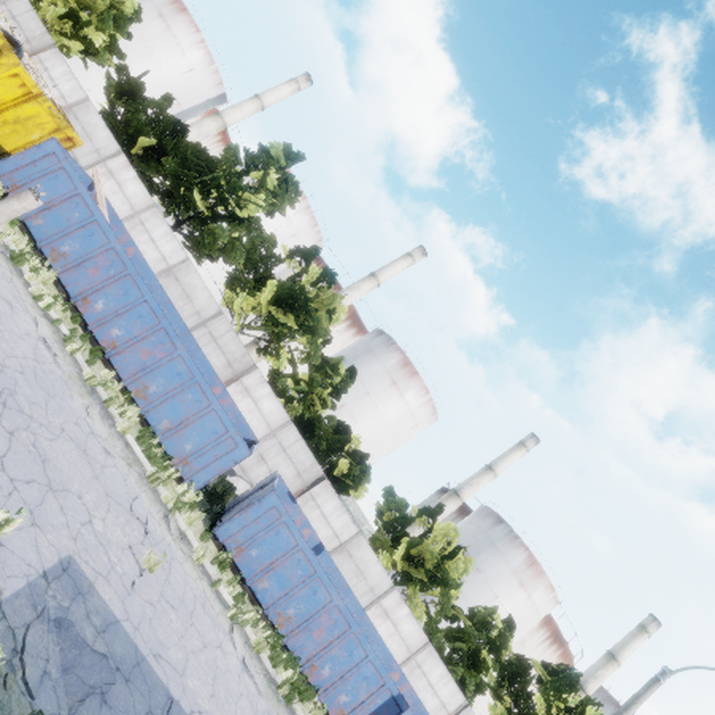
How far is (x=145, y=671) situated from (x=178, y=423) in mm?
8255

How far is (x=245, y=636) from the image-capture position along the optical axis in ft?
44.9

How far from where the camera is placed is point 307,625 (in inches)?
627

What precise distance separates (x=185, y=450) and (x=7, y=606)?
371 inches

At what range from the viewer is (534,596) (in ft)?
179

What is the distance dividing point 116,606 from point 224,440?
741 centimetres

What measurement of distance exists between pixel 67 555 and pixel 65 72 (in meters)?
23.6

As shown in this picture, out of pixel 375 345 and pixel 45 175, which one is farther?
pixel 375 345

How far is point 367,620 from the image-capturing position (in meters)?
20.4

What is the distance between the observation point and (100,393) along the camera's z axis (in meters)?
14.0

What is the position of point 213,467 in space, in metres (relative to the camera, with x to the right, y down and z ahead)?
(-4.34, 3.29, 15.92)

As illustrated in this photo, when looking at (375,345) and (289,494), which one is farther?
(375,345)

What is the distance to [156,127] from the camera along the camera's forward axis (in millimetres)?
30431

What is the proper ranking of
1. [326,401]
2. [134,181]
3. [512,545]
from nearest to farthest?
[134,181]
[326,401]
[512,545]

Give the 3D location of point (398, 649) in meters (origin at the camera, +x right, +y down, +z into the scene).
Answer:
(1.83, 12.72, 23.12)

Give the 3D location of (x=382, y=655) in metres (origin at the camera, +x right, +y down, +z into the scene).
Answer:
(0.99, 11.40, 20.34)

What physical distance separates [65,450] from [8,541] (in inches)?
131

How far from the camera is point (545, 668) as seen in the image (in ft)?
102

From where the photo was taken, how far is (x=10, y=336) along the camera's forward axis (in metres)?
10.9

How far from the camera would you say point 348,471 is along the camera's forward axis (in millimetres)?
26713

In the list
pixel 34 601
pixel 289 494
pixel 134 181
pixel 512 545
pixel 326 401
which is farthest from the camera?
pixel 512 545

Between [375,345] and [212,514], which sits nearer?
[212,514]

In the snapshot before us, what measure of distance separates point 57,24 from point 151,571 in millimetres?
27410
